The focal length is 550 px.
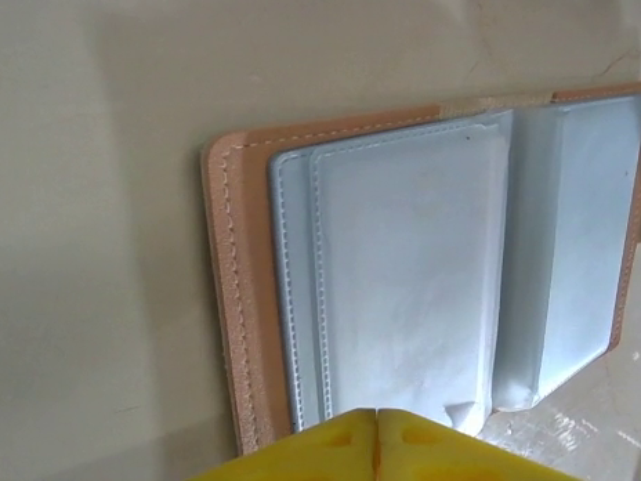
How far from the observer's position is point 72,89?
0.293ft

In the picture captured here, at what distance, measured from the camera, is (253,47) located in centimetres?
10.2

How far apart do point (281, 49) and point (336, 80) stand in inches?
0.56

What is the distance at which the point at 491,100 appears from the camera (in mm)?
137

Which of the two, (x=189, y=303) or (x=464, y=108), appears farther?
(x=464, y=108)

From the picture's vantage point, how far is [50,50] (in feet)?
0.282

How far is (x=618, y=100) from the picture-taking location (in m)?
0.155

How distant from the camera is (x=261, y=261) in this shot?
10.9cm

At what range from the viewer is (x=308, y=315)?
0.115m

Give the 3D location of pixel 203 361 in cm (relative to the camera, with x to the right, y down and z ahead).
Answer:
(-2.4, 2.5, 11.6)

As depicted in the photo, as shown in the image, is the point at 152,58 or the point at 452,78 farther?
the point at 452,78

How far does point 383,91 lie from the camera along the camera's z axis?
12.1 centimetres

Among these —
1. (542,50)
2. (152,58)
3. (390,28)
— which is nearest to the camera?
(152,58)

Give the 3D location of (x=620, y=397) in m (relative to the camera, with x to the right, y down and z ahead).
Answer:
(0.139, 0.072, 0.239)

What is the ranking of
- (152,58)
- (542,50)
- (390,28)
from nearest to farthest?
1. (152,58)
2. (390,28)
3. (542,50)

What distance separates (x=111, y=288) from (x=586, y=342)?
6.26 inches

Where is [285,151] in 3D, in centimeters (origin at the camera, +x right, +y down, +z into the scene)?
(-0.6, -1.7, 10.3)

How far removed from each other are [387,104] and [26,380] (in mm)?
89

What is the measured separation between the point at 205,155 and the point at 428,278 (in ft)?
0.202

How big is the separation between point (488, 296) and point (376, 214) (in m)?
0.051

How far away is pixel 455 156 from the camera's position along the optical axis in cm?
12.4

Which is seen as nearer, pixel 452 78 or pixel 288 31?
pixel 288 31
